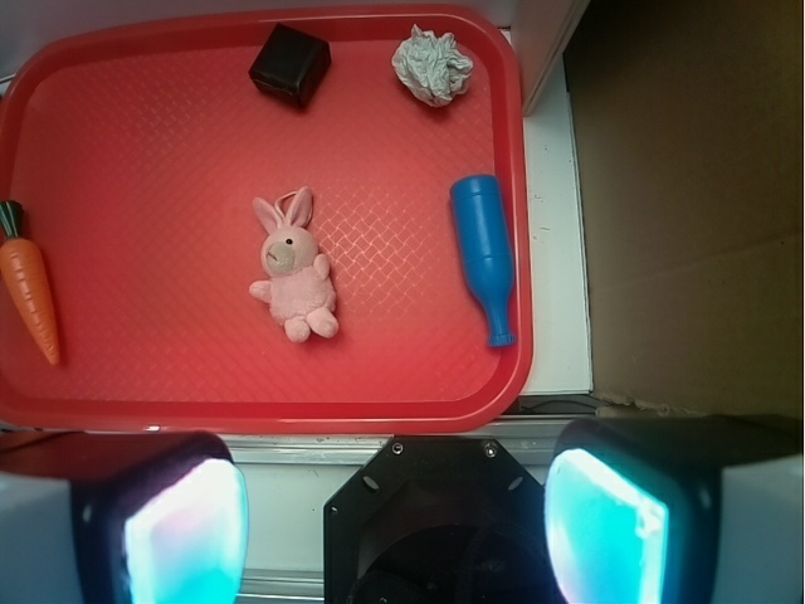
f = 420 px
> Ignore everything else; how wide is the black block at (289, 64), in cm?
4.6
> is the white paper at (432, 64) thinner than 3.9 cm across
No
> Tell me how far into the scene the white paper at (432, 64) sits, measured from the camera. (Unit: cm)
26.8
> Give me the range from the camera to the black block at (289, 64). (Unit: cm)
27.9
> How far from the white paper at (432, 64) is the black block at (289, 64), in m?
0.098
